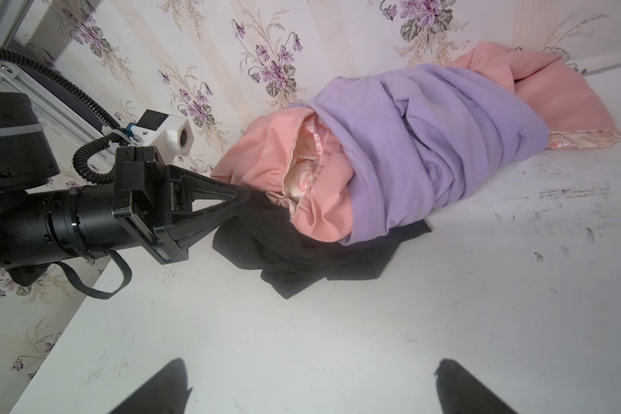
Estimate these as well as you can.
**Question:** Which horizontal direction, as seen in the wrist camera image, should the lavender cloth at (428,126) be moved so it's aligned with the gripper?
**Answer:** Left.

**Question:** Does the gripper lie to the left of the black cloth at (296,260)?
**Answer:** No.

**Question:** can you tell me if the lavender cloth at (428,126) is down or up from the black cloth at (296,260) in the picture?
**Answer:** Up.

